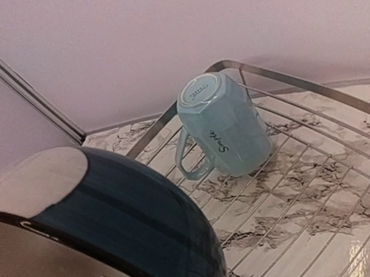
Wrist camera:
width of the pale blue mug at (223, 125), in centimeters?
about 9.0 cm
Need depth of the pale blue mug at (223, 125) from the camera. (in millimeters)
about 265 mm
